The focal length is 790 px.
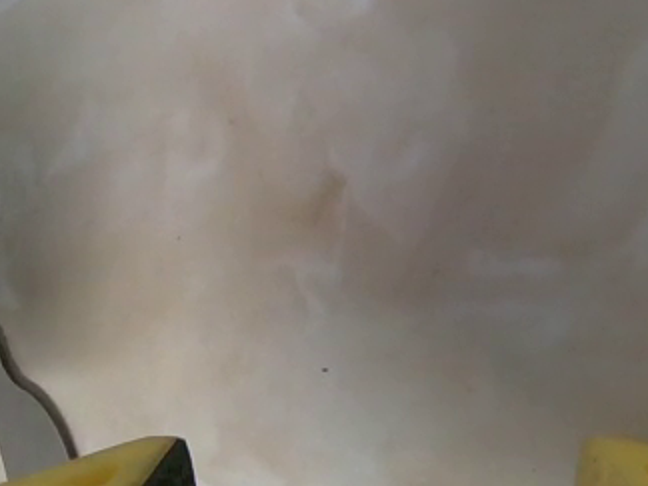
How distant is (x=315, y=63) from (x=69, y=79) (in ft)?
0.20

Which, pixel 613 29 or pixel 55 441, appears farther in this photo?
pixel 55 441

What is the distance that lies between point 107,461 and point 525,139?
0.06m

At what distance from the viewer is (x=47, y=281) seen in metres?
0.16

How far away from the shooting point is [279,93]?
12.7cm

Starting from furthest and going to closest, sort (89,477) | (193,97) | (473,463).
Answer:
(193,97)
(473,463)
(89,477)

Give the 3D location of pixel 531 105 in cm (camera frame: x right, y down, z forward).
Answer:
(2.8, -1.8, 10.2)

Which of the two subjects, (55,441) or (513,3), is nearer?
(513,3)

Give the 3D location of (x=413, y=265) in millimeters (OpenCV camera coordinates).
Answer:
(13, 3, 114)

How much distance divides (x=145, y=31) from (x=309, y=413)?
0.248 ft

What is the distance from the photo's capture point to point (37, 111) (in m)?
0.17

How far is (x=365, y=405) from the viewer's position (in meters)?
0.12

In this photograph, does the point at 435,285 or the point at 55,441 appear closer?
the point at 435,285

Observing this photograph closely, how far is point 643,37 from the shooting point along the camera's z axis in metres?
0.09

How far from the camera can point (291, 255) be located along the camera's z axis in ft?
0.42

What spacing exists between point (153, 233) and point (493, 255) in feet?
0.22

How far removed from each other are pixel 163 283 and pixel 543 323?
0.07 m

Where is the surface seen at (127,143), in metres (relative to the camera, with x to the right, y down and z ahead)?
(-0.037, -0.019, 0.149)

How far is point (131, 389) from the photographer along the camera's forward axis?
150 millimetres

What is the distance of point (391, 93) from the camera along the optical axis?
0.377 feet

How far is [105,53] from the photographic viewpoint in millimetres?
152

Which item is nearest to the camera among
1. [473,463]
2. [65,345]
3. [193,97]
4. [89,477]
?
[89,477]

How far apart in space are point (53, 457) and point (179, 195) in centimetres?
6.2
